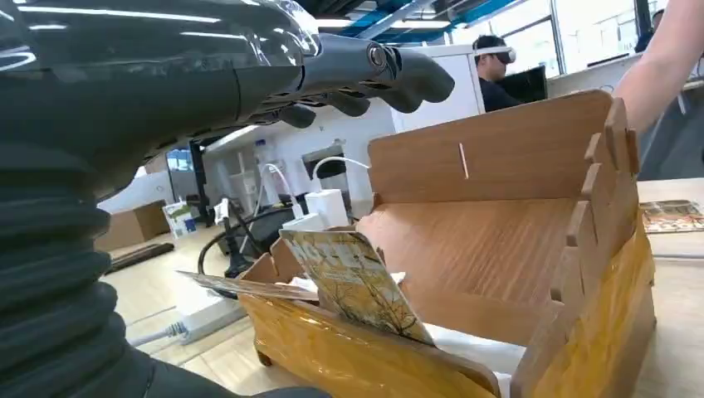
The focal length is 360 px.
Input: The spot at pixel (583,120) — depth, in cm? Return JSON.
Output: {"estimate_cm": 18.7}
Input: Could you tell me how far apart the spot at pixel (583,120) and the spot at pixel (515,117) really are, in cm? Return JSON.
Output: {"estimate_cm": 3.5}
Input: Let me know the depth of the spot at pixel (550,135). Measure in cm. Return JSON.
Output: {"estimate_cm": 20.1}
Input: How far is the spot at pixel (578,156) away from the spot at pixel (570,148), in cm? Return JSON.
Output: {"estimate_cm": 0.6}
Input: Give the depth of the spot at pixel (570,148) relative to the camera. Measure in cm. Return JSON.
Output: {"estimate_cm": 19.5}
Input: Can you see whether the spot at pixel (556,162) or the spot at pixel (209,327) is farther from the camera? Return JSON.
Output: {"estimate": "spot at pixel (209,327)"}
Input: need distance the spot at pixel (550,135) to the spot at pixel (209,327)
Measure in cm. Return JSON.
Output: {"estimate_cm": 33.1}
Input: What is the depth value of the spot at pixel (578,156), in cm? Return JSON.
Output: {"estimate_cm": 19.3}
